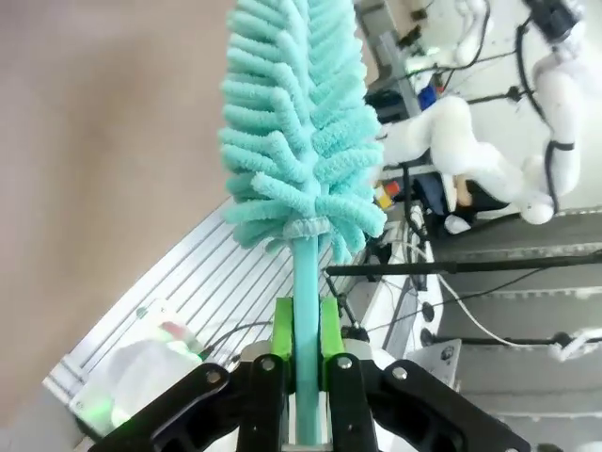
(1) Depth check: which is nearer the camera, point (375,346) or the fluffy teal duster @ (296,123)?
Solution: It looks like the fluffy teal duster @ (296,123) is nearer.
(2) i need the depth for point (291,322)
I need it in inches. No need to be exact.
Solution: About 5 inches.
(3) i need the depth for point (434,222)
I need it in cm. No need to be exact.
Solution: Looks like 248 centimetres.
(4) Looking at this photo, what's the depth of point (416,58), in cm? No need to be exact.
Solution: It's roughly 172 centimetres from the lens.
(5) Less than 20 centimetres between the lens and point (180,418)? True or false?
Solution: true
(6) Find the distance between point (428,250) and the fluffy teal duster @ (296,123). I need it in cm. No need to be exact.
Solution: Around 126 centimetres, point to point.
